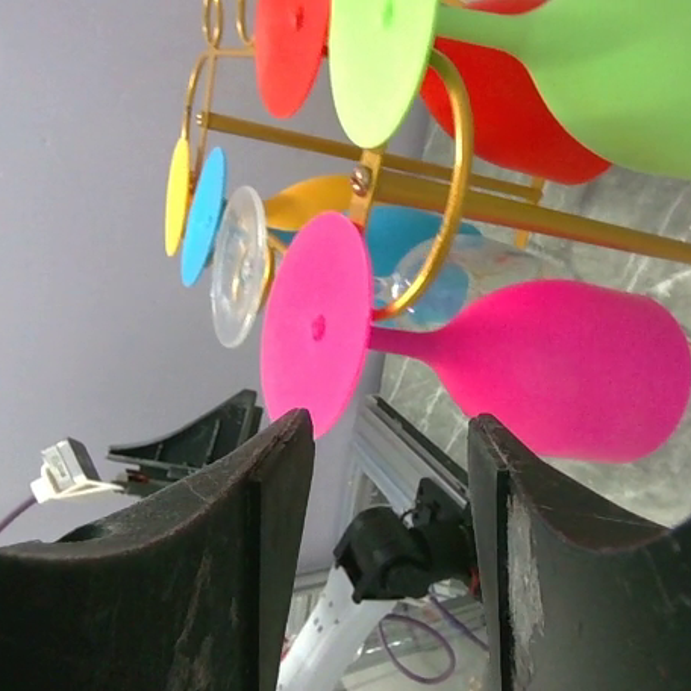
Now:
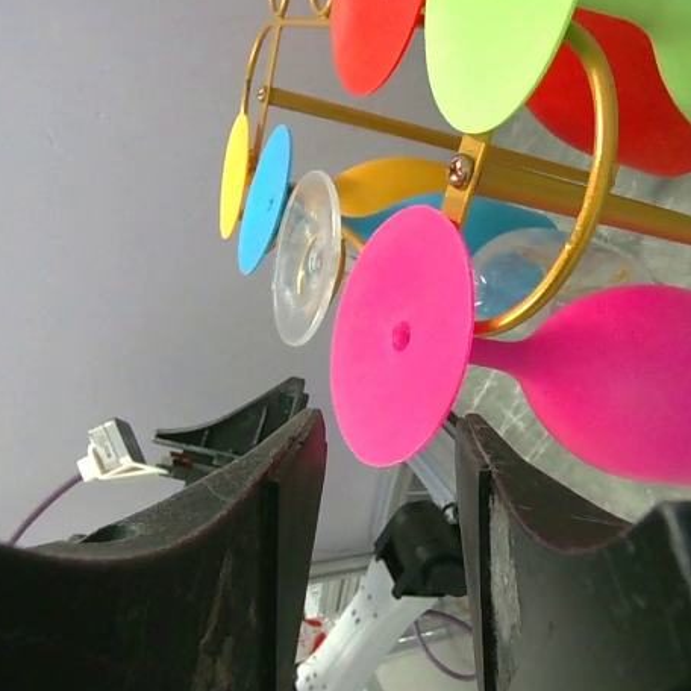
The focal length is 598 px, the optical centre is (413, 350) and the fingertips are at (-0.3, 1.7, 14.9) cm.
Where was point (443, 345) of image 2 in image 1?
[351, 333]
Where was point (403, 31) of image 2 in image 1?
[313, 60]
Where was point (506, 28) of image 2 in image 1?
[389, 57]
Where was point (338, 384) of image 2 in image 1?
[267, 376]
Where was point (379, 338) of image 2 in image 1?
[301, 331]
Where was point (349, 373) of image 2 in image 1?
[276, 365]
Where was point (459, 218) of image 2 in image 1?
[362, 222]
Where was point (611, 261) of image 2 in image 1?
[527, 263]
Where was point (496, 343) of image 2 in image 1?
[408, 333]
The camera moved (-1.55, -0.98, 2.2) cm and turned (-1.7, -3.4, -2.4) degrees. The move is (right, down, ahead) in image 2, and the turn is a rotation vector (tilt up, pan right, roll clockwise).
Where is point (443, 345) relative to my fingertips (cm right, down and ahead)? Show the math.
Same point in image 1: (351, 333)
Lens distortion: small
With the camera's turn undone = (351, 333) rotated by (1.7, 3.4, 2.4) degrees = (388, 314)
Parallax in x = 388 − 443 = -55 px
Pixels from centre = 388 − 413 = -25 px
Depth = (focal length × move right − pixels from centre × move ahead) ÷ parallax = (598 × (-1.55) − (-25) × 2.2) ÷ (-55) = (-926.9 − (-55)) ÷ (-55) = -871.9 ÷ (-55) = 15.9 cm
Right of the camera = (x − centre x) × depth ÷ focal length = (443 − 413) × 15.9 ÷ 598 = 0.8 cm
Down from the camera = (y − centre y) × depth ÷ focal length = (345 − 350) × 15.9 ÷ 598 = -0.1 cm
Offset = (right, down, depth) − fingertips = (0.8, -0.1, 15.9) − (-0.3, 1.7, 14.9) = (1.1, -1.8, 1.0) cm
Between the fingers? no
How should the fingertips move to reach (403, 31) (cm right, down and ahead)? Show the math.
Same point in image 1: (313, 60)
Lens distortion: small
With the camera's turn undone = (313, 60) rotated by (1.7, 3.4, 2.4) degrees = (361, 37)
Parallax in x = 361 − 403 = -42 px
Pixels from centre = 361 − 413 = -52 px
Depth = (focal length × move right − pixels from centre × move ahead) ÷ parallax = (598 × (-1.55) − (-52) × 2.2) ÷ (-42) = (-926.9 − (-114.4)) ÷ (-42) = -812.5 ÷ (-42) = 19.3 cm
Right of the camera ≈ -0.3 cm
Down from the camera ≈ -10.4 cm
Offset = (right, down, depth) − fingertips = (-0.3, -10.4, 19.3) − (-0.3, 1.7, 14.9) = (0.0, -12.1, 4.4) cm
Between the fingers? no
